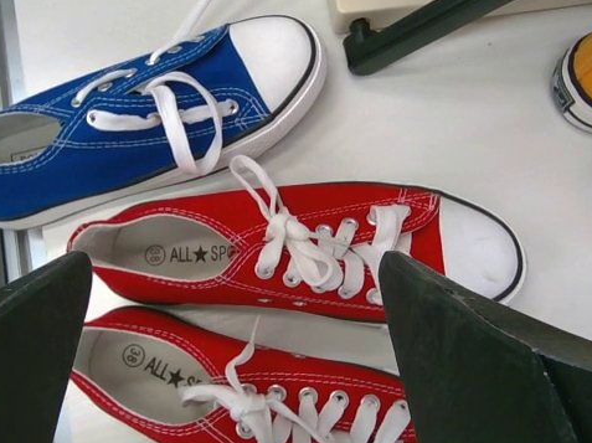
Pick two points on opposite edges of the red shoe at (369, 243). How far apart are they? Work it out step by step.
Physical size ≈ 23.2 cm
Edge pixels: (95, 222), (523, 256)
Apparent size = √((523 - 95)² + (256 - 222)²) = 429 px
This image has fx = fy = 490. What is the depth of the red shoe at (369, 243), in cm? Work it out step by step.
Depth = focal length · physical size / apparent size = 490 · 23.2 / 429 = 26.5 cm
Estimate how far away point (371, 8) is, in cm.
32.7
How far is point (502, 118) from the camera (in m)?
0.330
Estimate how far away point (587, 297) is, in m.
0.297
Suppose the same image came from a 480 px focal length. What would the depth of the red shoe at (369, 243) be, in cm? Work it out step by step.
Depth = focal length · physical size / apparent size = 480 · 23.2 / 429 = 26.0 cm
